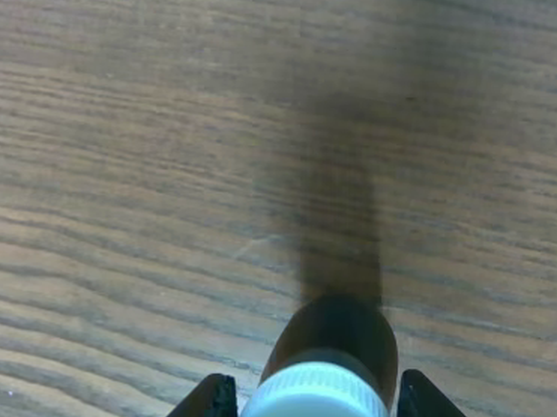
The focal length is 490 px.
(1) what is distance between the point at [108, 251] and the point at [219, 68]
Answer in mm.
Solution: 90
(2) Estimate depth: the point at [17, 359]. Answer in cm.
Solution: 20.6
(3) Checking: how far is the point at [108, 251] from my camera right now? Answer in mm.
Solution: 207
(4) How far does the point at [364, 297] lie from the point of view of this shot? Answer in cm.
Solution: 18.9
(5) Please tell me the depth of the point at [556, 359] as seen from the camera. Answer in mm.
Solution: 176
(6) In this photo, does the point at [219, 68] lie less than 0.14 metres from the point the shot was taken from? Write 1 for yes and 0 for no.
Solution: 0
